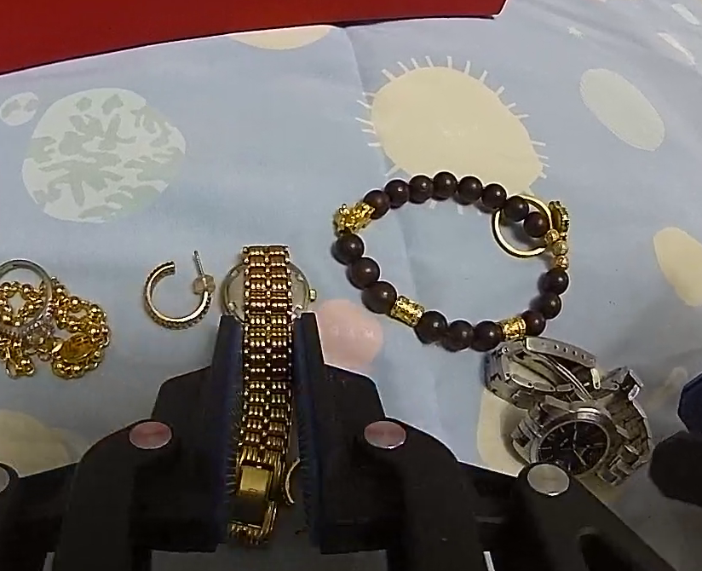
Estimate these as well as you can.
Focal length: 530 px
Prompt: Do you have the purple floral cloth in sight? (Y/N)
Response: N.

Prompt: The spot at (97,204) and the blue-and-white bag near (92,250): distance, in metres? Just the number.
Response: Not found.

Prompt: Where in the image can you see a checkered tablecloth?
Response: Not in the image.

